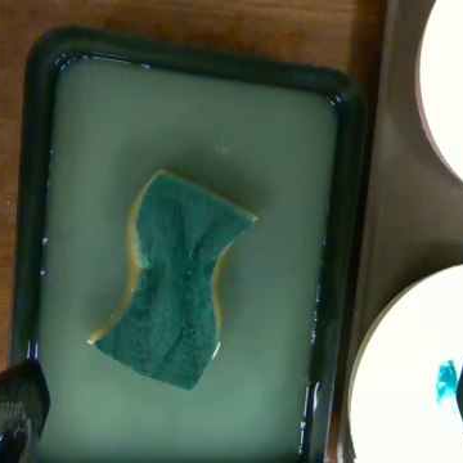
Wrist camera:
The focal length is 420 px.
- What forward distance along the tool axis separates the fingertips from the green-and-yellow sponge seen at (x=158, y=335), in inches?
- Estimated 4.9 in.
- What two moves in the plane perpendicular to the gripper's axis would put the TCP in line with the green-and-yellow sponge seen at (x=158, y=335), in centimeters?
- The gripper should go 5.7 cm left and 9.1 cm down.
